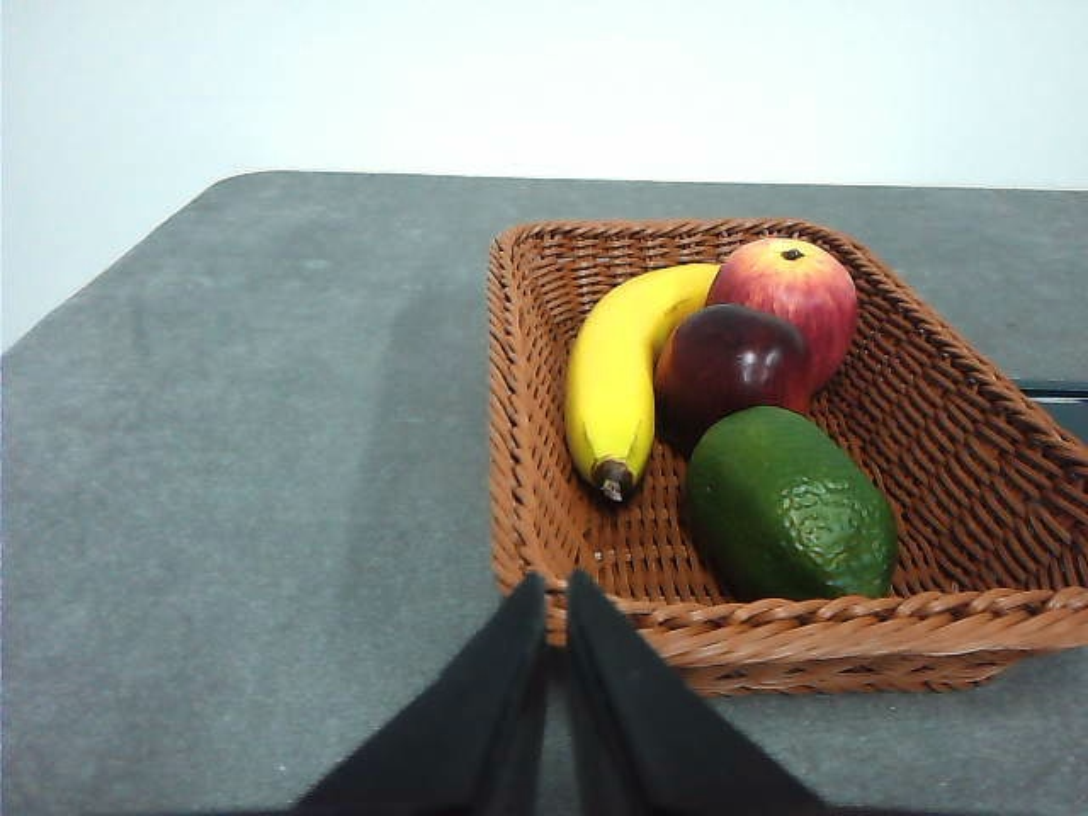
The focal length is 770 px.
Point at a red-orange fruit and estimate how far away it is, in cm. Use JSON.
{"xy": [784, 289], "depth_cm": 33.4}
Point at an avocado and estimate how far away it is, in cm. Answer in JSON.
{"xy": [791, 504], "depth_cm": 23.4}
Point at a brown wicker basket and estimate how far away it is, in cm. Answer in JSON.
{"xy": [529, 509], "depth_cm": 22.2}
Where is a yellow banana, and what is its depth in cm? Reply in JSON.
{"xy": [616, 373], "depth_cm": 31.6}
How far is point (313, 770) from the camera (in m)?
0.22
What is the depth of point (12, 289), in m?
0.74
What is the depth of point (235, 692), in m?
0.24
